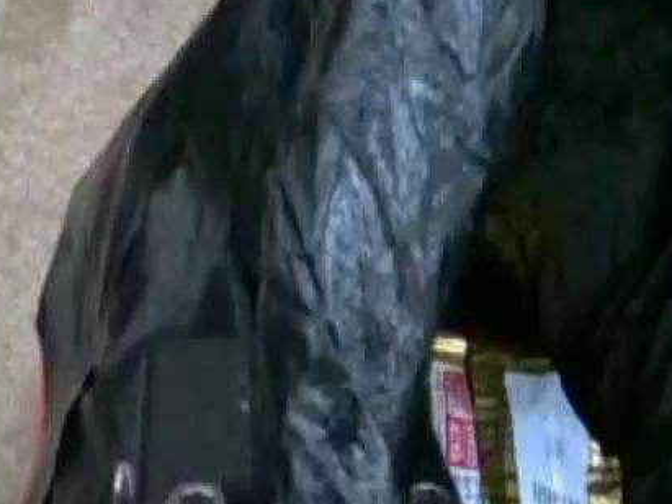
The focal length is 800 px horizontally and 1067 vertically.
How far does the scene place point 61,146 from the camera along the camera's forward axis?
52.6 cm

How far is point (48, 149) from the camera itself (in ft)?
1.701

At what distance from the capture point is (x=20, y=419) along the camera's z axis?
1.363ft

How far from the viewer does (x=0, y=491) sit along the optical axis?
39.0cm

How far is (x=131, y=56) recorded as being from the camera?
1.986 ft

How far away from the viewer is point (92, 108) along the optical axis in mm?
558
